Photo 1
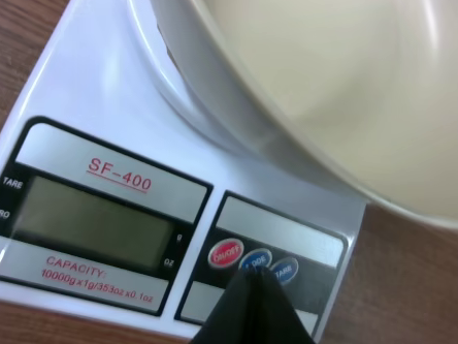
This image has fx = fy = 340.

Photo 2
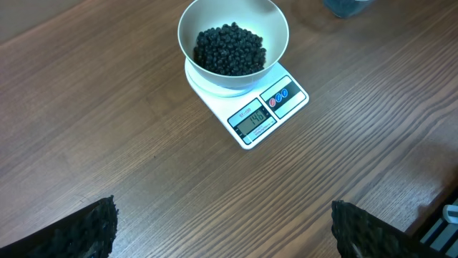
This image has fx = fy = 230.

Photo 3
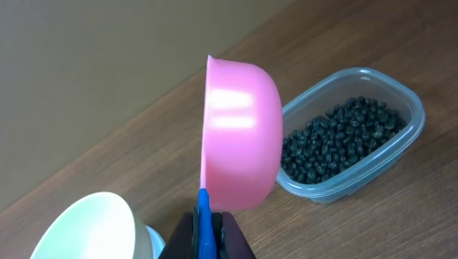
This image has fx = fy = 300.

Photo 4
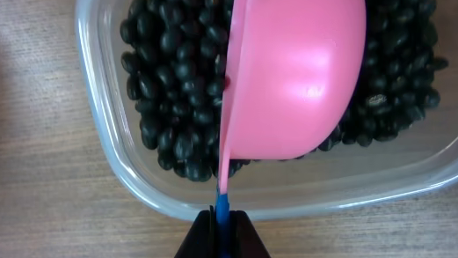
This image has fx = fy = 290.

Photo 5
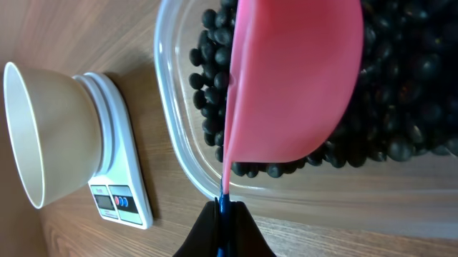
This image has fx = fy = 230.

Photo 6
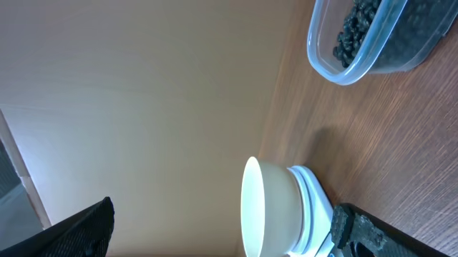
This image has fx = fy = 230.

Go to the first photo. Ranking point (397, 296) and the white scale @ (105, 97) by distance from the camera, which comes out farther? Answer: point (397, 296)
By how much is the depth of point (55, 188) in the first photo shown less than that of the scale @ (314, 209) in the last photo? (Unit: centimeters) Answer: 21.0
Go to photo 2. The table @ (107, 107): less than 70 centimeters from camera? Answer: Yes
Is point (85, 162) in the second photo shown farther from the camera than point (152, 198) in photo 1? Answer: Yes
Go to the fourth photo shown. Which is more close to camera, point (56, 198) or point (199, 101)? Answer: point (199, 101)
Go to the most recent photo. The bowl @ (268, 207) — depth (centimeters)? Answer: 30.5
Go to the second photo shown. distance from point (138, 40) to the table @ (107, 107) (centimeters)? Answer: 15.2
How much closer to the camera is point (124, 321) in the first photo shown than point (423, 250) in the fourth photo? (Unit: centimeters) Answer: 7.9
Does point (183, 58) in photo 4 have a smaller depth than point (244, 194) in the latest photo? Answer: Yes
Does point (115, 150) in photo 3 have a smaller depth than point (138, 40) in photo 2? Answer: No
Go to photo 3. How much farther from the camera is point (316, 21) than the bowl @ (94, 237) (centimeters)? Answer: 16.0
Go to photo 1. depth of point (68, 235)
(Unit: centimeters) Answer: 12.2
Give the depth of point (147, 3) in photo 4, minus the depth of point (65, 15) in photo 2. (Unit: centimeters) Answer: -36.5
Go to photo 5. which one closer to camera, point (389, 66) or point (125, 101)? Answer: point (389, 66)
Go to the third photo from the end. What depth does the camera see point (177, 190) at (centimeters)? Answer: 19.0
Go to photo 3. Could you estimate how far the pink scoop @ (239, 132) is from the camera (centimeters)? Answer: 9.8
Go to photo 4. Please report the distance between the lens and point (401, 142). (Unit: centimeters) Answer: 18.8
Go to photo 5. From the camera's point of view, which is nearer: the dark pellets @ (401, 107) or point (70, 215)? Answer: dark pellets @ (401, 107)
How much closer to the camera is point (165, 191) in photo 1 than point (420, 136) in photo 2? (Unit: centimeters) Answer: 27.6
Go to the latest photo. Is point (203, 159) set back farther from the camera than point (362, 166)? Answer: Yes
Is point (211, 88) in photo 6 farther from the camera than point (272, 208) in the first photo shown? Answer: Yes
